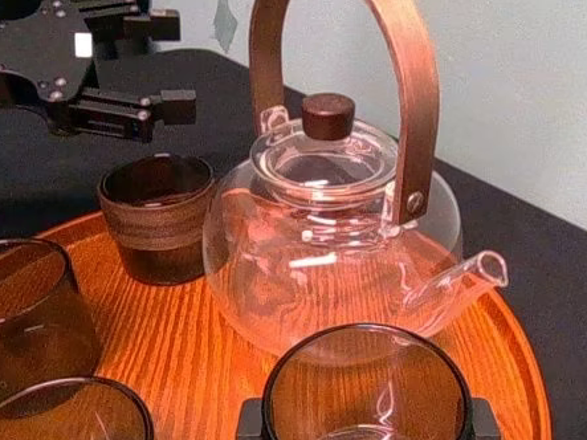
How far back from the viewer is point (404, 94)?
19.6cm

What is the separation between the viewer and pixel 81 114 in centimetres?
29.1

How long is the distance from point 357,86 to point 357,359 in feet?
1.370

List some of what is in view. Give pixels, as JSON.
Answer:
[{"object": "glass", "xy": [367, 398]}]

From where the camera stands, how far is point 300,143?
26.2 cm

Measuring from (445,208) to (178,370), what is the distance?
0.161m

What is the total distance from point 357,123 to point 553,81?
0.184 meters

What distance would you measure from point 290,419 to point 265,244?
0.297 ft

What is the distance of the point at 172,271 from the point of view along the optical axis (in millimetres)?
327

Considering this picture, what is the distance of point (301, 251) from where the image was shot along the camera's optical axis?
24.1 cm

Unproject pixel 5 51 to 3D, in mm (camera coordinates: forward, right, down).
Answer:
(300, -152, -89)

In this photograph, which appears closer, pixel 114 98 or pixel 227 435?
pixel 227 435

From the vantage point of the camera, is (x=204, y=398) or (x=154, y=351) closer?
(x=204, y=398)

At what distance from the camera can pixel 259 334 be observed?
0.263m

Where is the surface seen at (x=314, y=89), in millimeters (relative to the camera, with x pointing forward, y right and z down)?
(626, 26, -153)

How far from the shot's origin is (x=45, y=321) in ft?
0.791

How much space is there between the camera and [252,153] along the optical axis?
0.897 ft

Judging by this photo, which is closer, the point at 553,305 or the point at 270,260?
the point at 270,260
